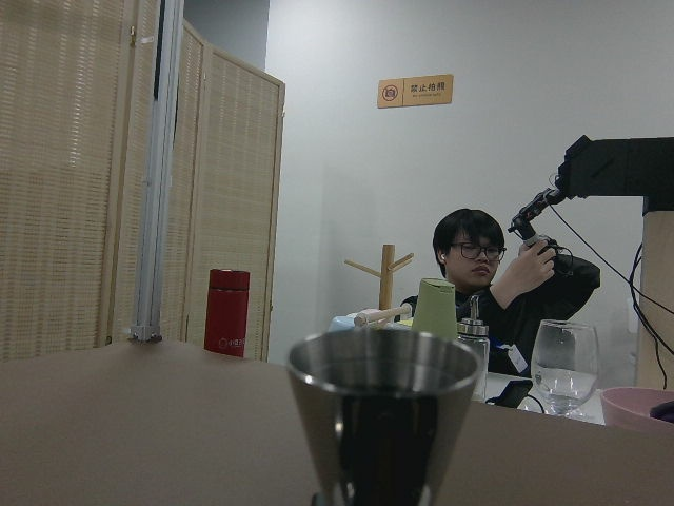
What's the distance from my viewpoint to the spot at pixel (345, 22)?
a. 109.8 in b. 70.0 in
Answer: a.
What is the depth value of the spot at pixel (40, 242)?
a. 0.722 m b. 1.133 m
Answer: b.
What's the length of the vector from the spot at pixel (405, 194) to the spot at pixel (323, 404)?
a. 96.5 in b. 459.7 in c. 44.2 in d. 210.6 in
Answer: a.
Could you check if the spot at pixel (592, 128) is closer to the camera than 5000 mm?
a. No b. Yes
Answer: b.
